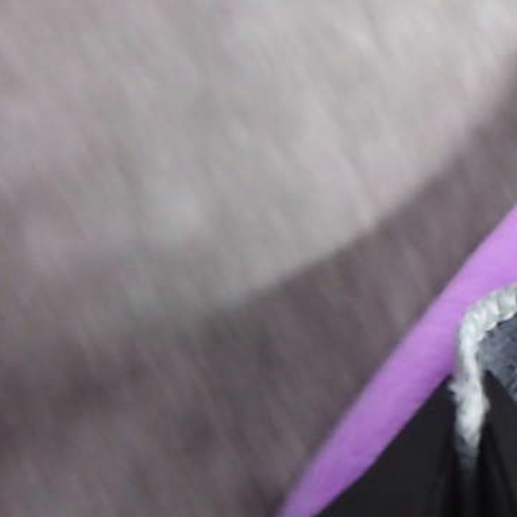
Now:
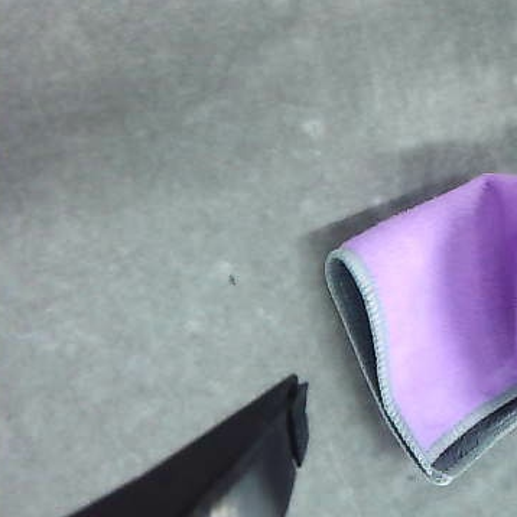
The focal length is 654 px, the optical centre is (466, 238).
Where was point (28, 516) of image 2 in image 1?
out of view
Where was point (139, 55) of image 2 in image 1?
out of view
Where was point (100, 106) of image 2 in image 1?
out of view
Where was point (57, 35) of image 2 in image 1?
out of view
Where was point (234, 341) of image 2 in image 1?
out of view
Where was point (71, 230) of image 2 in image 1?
out of view
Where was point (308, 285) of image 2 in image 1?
out of view
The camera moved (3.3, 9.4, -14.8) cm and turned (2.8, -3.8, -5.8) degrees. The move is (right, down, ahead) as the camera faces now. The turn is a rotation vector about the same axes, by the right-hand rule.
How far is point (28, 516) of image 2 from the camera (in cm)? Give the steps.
In image 1: out of view, so can't triangulate
Estimated depth ≈ 20.4 cm
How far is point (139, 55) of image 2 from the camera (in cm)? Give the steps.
In image 1: out of view, so can't triangulate
Estimated depth ≈ 23.1 cm
